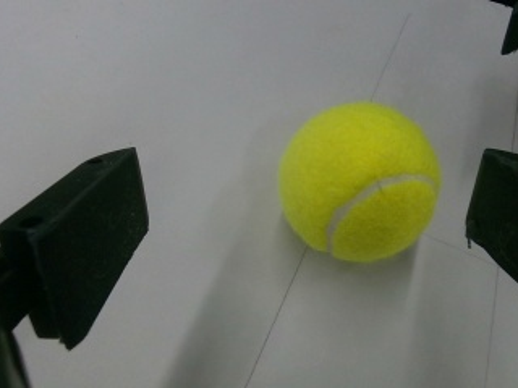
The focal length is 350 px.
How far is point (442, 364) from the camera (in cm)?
14.9
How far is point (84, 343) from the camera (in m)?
0.137
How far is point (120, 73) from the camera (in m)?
0.213
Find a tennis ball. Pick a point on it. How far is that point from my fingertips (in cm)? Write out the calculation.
Where the fingertips would meet: pixel (300, 178), depth ≈ 10.8 cm
Tennis ball: pixel (360, 165), depth ≈ 12.0 cm
Forward = object depth - fingertip depth = 12.0 - 10.8 = 1.2 cm
Right of the fingertips ≈ 2.1 cm
Down from the fingertips ≈ -0.5 cm
Distance = sqrt(forward^2 + right^2 + down^2) = sqrt(1.2^2 + 2.1^2 + (-0.5)^2) = 2.5 cm
